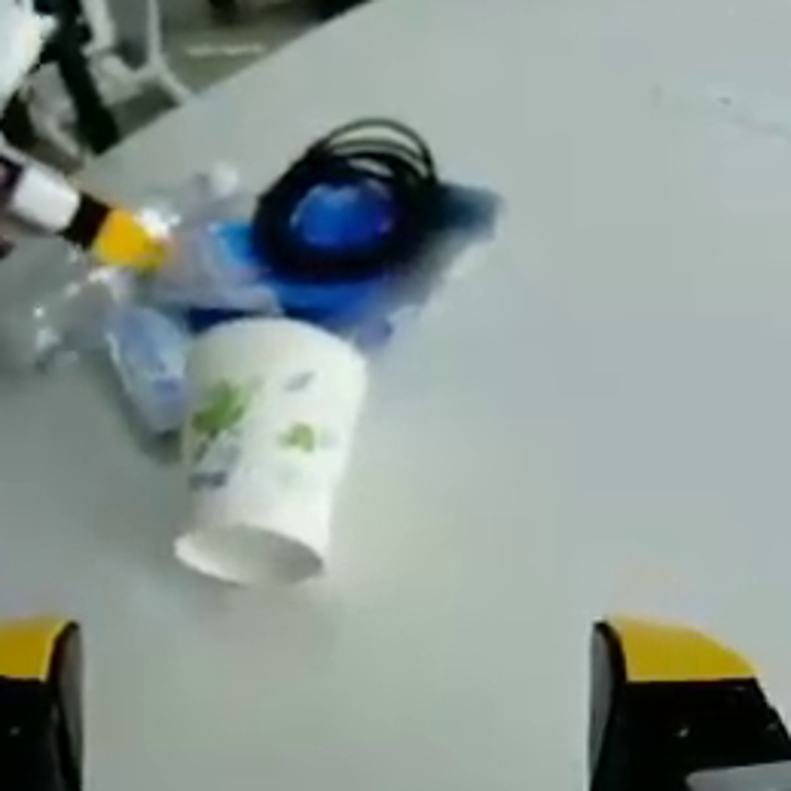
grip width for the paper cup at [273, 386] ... 5.6 cm
